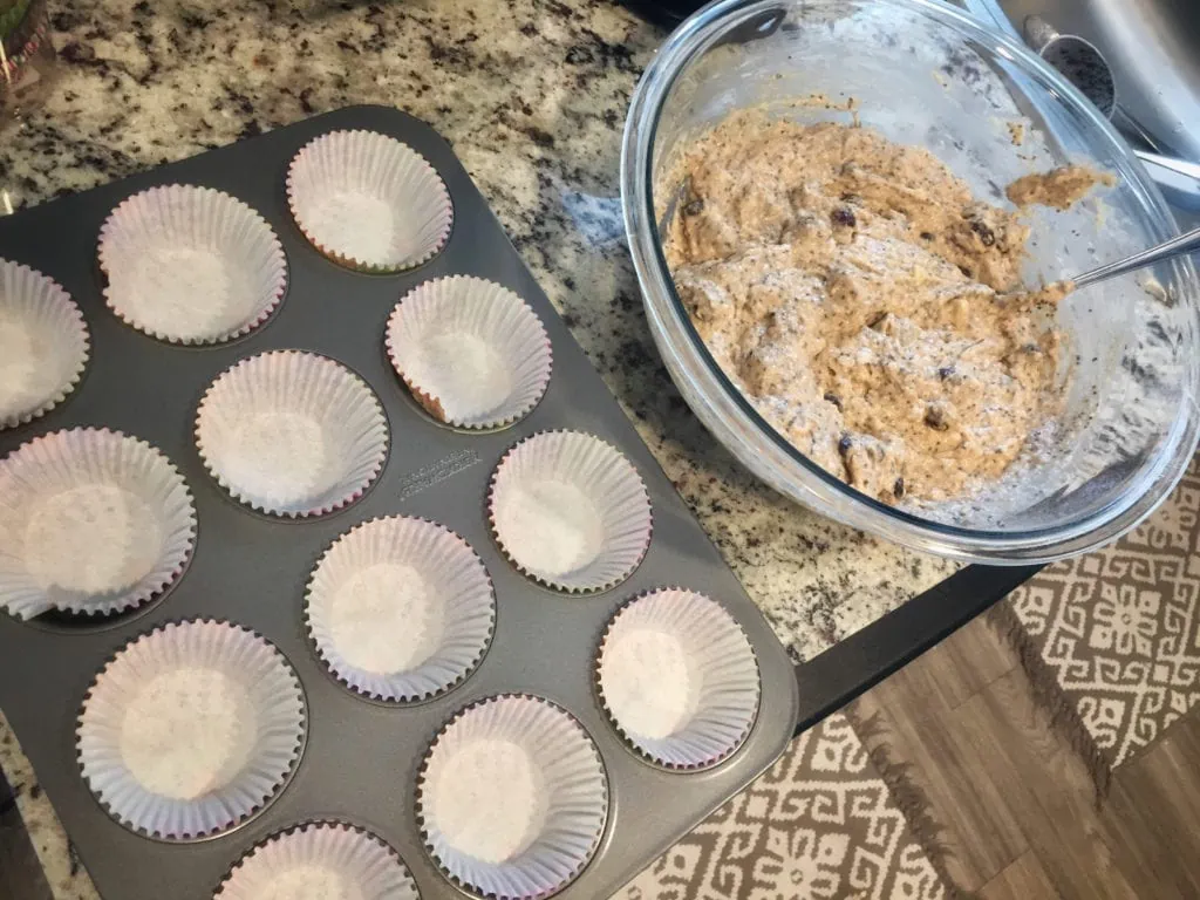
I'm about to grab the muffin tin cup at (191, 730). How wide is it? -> 70 millimeters
